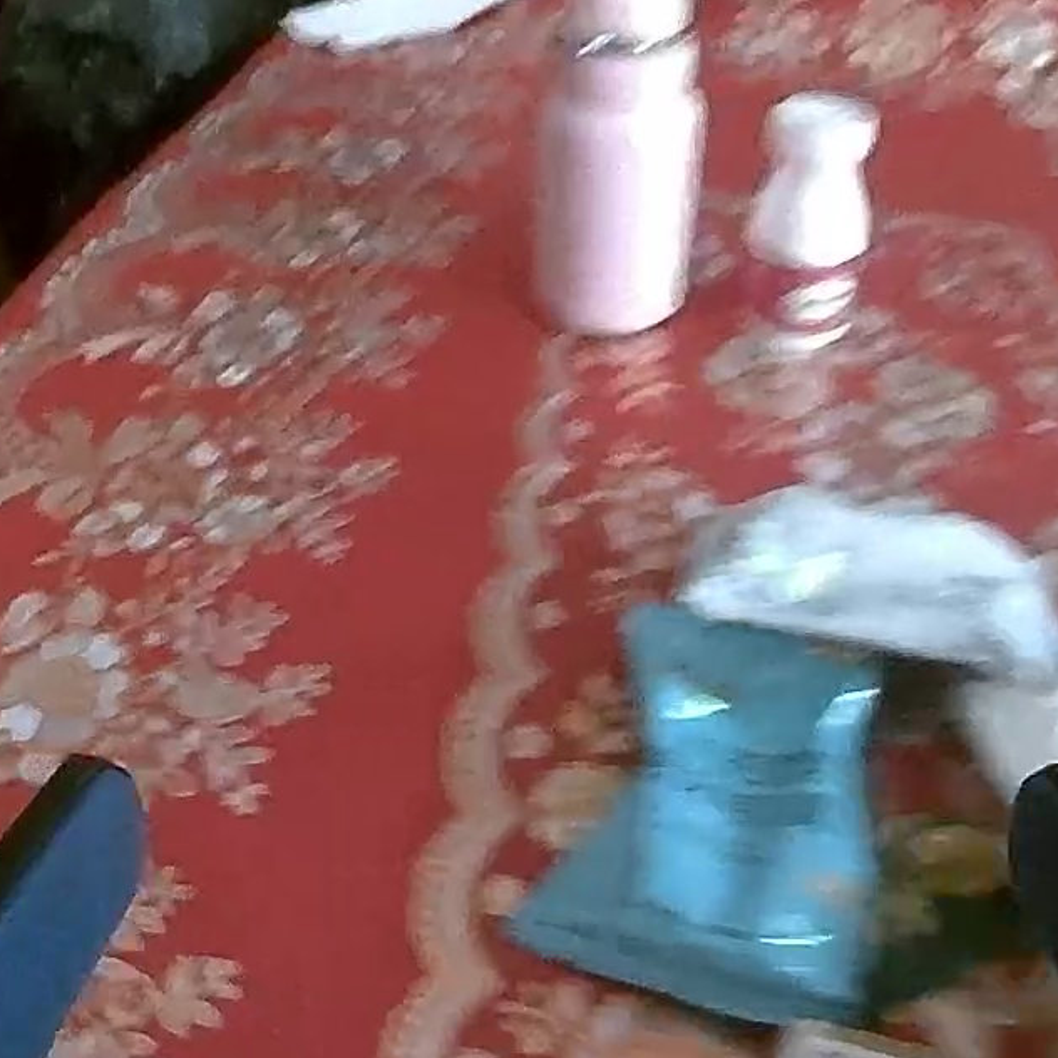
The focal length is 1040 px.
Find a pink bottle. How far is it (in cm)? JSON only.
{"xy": [623, 119], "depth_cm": 39.7}
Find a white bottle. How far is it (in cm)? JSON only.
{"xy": [809, 225], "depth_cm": 42.4}
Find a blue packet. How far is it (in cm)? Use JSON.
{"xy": [725, 881], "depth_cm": 23.8}
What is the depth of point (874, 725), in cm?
28.7
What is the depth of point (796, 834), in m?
0.246
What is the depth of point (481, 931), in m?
0.254
